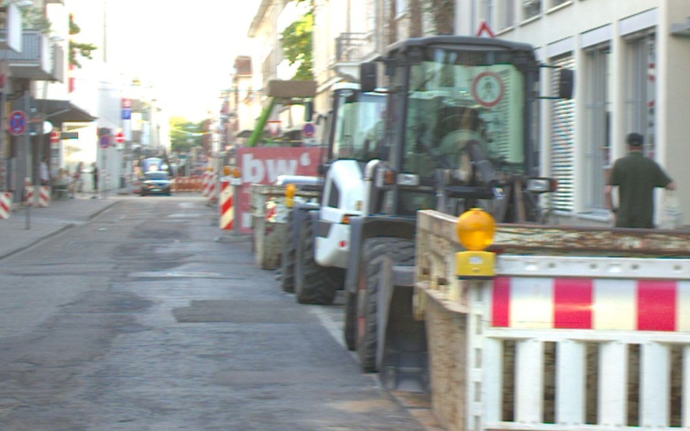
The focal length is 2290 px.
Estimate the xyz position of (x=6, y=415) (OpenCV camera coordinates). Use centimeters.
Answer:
(-205, 121, 1384)

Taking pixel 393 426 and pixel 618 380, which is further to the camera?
pixel 393 426

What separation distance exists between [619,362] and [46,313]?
1200 centimetres

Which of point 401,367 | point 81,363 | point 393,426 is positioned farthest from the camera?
point 81,363

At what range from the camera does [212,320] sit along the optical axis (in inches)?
865

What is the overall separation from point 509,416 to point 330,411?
9.42 feet

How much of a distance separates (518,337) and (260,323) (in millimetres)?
10658

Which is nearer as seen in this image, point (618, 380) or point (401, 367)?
point (618, 380)

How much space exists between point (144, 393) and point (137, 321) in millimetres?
6951

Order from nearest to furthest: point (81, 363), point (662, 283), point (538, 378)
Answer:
point (662, 283), point (538, 378), point (81, 363)

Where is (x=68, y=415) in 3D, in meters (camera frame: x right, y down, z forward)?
(-1.66, 1.19, 13.78)

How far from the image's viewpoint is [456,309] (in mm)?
13830

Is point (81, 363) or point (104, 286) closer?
point (81, 363)

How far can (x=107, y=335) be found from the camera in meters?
20.1

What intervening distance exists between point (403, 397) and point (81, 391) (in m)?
2.15

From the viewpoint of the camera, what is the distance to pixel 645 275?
36.1ft

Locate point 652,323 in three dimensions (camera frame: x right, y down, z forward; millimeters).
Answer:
(1468, 510, 10950)

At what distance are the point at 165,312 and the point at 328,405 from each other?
8.80m

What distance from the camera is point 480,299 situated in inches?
477

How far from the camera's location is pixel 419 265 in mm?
15391

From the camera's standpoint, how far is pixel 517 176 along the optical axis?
666 inches

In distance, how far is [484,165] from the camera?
18.1m

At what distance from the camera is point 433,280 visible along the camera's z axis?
1553 cm
